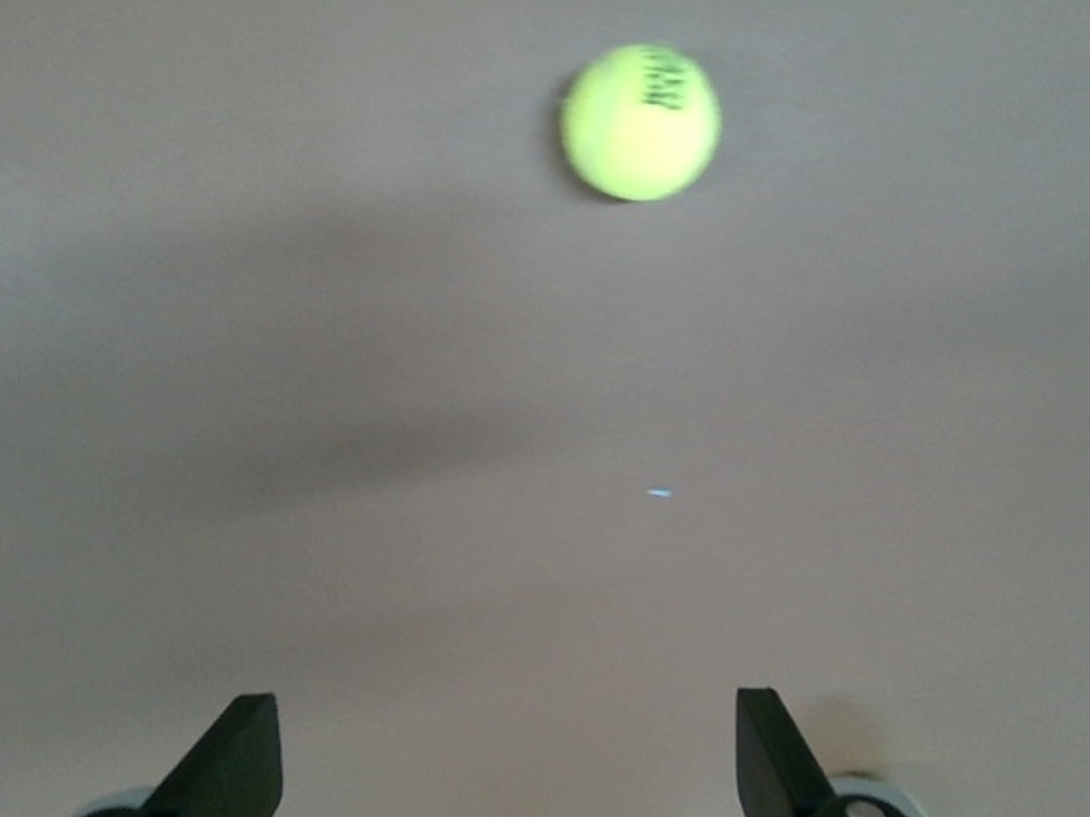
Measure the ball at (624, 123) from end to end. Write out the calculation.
Actual span ~ 7.2 cm
Edge pixels: (560, 123), (720, 123)
Span in the image = 720 - 560 = 160 px
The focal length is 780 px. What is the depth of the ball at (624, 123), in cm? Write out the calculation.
Depth = focal length * actual span / span in the image = 780 * 7.2 / 160 = 35.1 cm
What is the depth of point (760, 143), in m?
0.394
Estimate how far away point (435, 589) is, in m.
0.451
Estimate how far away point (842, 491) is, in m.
0.456
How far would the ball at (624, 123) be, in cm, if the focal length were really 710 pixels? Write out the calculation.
Depth = focal length * actual span / span in the image = 710 * 7.2 / 160 = 31.9 cm
